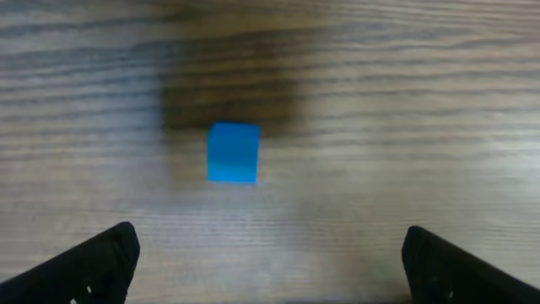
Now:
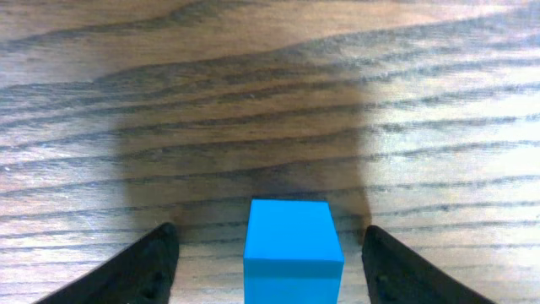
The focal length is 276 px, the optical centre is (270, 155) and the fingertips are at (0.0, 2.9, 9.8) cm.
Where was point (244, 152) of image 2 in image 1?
[210, 93]
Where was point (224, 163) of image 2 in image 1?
[198, 99]
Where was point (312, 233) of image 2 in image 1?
[245, 133]
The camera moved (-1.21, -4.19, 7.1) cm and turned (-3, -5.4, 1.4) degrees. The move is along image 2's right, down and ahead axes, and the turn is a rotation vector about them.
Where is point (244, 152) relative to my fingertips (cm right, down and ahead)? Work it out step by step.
In image 1: (210, 93)
Lens distortion: small
With the camera's turn undone = (210, 93) rotated by (3, 5.4, -1.4) degrees = (235, 80)
Shift in y = 80 - 152 = -72 px
Pixels from centre = 80 - 155 = -75 px
Depth = (focal length * move down - pixels from centre * move ahead) / shift = (276 * (-4.19) - (-75) * 7.1) / (-72) = (-1156.44 - (-532.5)) / (-72) = -623.94 / (-72) = 8.7 cm
Right of the camera = (x - centre x) * depth / focal length = (244 - 270) * 8.7 / 276 = -0.8 cm
Down from the camera = (y - centre y) * depth / focal length = (152 - 155) * 8.7 / 276 = -0.1 cm
From the fingertips = (right, down, depth) - fingertips = (-0.8, -0.1, 8.7) - (0.0, 2.9, 9.8) = (-0.8, -3.0, -1.1) cm
Between the fingers? no
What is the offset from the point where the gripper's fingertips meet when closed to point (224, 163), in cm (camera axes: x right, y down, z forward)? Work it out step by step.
In image 1: (198, 99)
Lens distortion: small
With the camera's turn undone = (198, 99) rotated by (3, 5.4, -1.4) degrees = (223, 87)
Shift in y = 87 - 163 = -76 px
Pixels from centre = 87 - 155 = -68 px
Depth = (focal length * move down - pixels from centre * move ahead) / shift = (276 * (-4.19) - (-68) * 7.1) / (-76) = (-1156.44 - (-482.8)) / (-76) = -673.64 / (-76) = 8.9 cm
Right of the camera = (x - centre x) * depth / focal length = (224 - 270) * 8.9 / 276 = -1.5 cm
Down from the camera = (y - centre y) * depth / focal length = (163 - 155) * 8.9 / 276 = 0.3 cm
From the fingertips = (right, down, depth) - fingertips = (-1.5, 0.3, 8.9) - (0.0, 2.9, 9.8) = (-1.5, -2.6, -0.9) cm
Between the fingers? no
